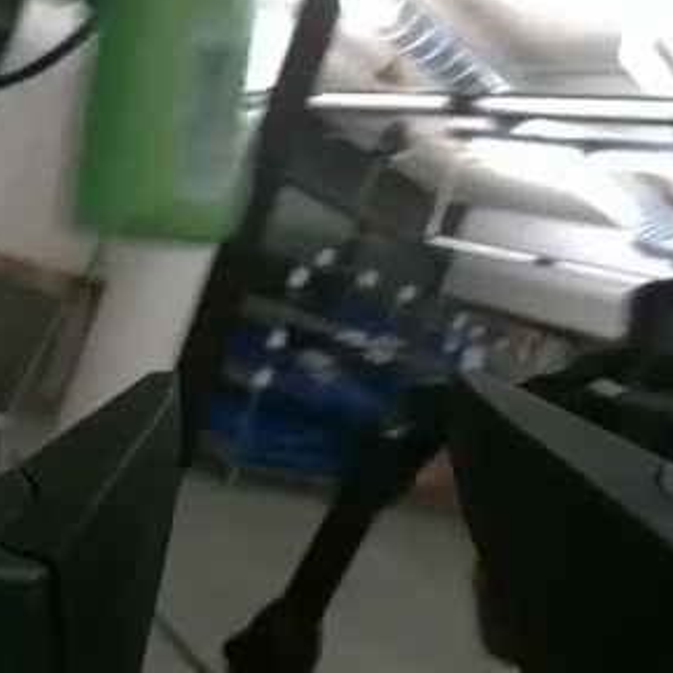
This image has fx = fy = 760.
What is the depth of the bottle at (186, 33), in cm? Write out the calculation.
Real size: about 2.7 cm
Edges: (94, 23), (250, 41)
Size in pixels = sqrt((250 - 94)^2 + (41 - 23)^2) = 157 px
Depth = focal length * real size / size in pixels = 760 * 2.7 / 157 = 13.1 cm
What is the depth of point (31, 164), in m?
4.661
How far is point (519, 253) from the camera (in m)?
5.509
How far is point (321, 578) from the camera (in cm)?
84.7
